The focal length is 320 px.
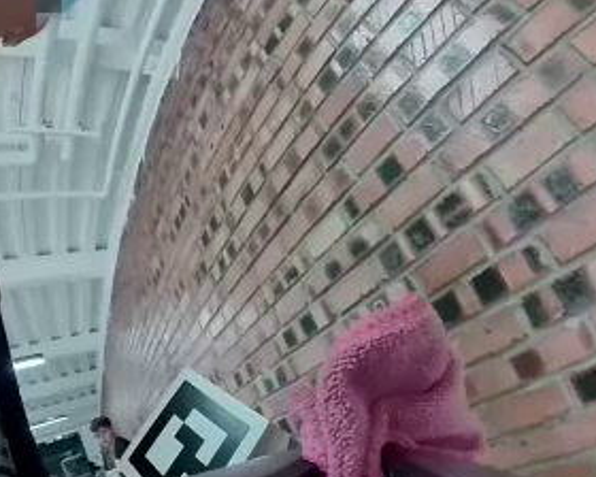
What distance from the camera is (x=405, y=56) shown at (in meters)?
0.494

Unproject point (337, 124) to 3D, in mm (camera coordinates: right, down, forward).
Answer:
(71, -220, 610)

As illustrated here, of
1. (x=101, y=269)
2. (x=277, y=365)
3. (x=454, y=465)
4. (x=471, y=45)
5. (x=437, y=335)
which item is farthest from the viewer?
(x=101, y=269)

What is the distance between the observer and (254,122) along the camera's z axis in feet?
2.695

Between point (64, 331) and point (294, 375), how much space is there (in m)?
3.677

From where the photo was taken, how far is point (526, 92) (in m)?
0.351

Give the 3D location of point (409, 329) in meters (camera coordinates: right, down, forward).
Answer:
(0.035, 0.028, 0.095)

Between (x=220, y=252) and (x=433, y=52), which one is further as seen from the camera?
(x=220, y=252)

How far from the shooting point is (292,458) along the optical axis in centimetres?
8.7

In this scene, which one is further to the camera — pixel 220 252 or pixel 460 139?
pixel 220 252

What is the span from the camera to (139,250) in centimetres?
164.3

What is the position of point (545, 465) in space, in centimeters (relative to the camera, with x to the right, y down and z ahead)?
(34.9, 32.2, 30.3)

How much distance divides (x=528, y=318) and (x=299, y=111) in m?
0.594

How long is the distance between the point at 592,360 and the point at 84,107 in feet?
6.874

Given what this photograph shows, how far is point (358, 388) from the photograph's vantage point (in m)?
0.092

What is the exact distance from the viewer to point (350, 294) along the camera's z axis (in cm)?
59.1

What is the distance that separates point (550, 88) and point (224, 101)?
83.3cm

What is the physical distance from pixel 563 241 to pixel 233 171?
2.597 ft

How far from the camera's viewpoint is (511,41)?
0.361 metres

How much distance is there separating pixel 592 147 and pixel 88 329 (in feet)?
14.332

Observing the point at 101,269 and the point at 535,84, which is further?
the point at 101,269

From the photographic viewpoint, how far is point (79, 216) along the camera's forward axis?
2.235 m

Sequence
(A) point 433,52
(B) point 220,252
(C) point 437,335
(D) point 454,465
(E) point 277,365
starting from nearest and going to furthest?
(D) point 454,465
(C) point 437,335
(A) point 433,52
(E) point 277,365
(B) point 220,252
